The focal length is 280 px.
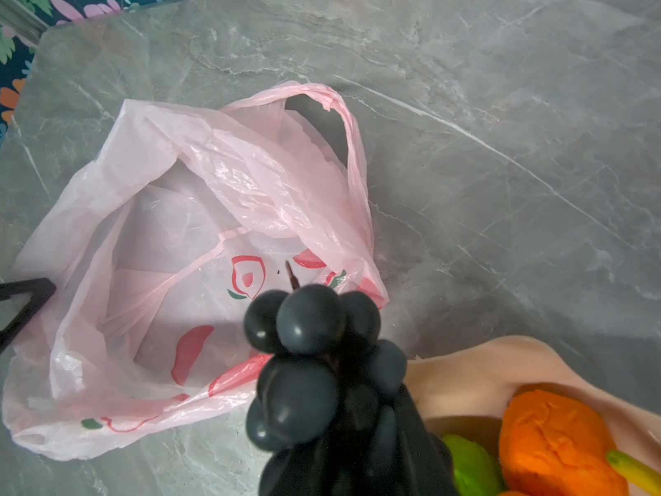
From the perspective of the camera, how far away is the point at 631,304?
7.85 inches

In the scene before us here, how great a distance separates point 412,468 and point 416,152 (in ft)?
0.90

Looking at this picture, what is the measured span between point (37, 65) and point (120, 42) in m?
0.17

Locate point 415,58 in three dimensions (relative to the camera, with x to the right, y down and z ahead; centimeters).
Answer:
(9.9, -20.6, 30.7)

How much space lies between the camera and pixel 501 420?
0.20 m

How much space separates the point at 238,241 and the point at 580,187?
34.6cm

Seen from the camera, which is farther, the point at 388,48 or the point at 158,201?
the point at 158,201

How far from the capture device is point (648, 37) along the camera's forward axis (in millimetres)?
233

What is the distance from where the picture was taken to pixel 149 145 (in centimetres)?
23.2

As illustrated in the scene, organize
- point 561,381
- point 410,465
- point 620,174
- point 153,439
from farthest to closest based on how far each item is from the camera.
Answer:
point 153,439 > point 620,174 > point 561,381 > point 410,465

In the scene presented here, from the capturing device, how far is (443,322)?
24.2 cm

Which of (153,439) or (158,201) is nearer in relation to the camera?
(153,439)

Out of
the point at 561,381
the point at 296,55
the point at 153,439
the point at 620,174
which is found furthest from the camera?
the point at 296,55

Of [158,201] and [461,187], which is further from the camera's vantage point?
[158,201]

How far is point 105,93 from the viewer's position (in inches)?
18.04

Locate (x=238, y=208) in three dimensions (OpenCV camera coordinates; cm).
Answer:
(-7.0, -3.0, 22.8)

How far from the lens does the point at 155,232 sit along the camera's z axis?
36.7 centimetres

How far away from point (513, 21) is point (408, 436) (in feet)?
1.29

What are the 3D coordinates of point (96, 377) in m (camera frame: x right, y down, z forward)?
(-0.195, 0.102, 0.260)

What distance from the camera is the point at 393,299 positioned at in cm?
26.0

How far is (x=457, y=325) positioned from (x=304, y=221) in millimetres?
160

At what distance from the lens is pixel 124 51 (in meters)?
0.47

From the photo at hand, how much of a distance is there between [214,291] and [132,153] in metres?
0.15
